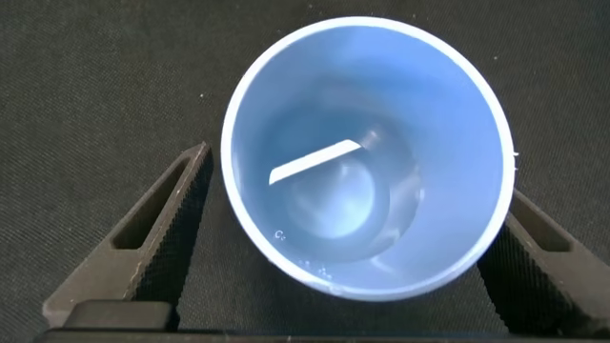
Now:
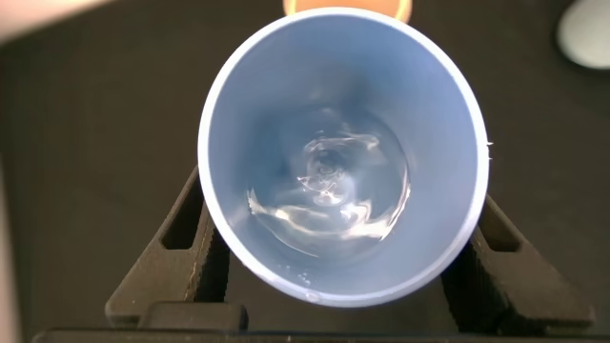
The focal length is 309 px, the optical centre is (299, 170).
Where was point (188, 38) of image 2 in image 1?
out of view
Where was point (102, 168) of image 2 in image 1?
out of view
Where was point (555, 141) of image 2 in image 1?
[483, 17]
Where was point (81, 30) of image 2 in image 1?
out of view
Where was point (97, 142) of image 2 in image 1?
out of view
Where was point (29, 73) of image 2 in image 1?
out of view
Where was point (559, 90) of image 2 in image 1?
out of view
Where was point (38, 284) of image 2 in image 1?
out of view
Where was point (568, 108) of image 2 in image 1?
out of view
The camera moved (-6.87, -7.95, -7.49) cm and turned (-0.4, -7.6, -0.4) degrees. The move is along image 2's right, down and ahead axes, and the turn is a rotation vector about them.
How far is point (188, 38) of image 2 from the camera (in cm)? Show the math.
Same point in image 1: out of view, so can't triangulate
Depth by eye ≈ 33.7 cm
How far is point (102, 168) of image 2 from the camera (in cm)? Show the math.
Same point in image 1: out of view, so can't triangulate
Depth by eye ≈ 31.3 cm
